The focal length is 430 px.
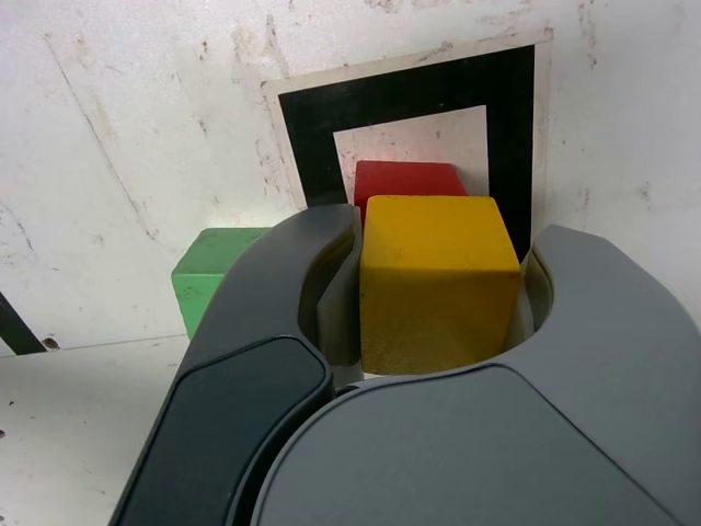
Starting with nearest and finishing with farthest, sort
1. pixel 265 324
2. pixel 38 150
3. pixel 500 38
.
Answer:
pixel 265 324 < pixel 500 38 < pixel 38 150

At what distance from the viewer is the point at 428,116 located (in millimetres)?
172

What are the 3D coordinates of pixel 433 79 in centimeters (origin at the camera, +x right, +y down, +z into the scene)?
(3.3, -7.1, 16.4)

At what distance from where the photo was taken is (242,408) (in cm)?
6.5

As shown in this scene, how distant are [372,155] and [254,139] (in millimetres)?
50

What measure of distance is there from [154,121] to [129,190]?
3.6cm

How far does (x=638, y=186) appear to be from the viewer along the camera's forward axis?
0.606ft

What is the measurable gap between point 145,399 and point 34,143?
0.531ft

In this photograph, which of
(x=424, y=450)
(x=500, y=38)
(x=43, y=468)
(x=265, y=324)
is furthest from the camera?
(x=43, y=468)

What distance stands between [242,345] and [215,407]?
0.040 feet

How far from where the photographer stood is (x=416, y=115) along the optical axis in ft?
0.56

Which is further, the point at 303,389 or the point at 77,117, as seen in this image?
the point at 77,117

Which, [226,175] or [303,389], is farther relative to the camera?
[226,175]

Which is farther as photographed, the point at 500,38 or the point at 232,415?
the point at 500,38

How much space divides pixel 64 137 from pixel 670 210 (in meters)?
0.27

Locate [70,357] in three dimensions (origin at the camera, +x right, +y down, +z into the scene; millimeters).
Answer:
(-162, 55, 249)

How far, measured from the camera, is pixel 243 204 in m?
0.19

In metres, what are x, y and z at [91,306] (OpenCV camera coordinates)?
(-0.137, 0.023, 0.228)

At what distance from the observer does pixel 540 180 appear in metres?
0.18

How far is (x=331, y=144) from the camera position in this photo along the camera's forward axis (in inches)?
7.04

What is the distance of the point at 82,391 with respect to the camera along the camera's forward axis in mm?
264

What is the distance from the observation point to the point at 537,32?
15.5 centimetres
